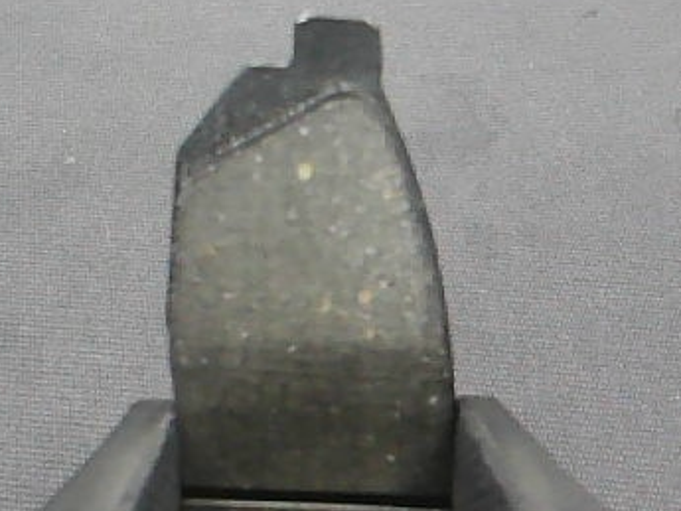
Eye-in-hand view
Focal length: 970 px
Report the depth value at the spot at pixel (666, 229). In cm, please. About 39.2 centimetres
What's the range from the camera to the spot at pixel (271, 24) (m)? About 0.485 metres
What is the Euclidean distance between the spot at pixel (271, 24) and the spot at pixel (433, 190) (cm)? About 13.7 centimetres
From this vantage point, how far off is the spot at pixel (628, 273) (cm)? About 37.9 centimetres
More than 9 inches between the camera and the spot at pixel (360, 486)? No
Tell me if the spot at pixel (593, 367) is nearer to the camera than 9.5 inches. No
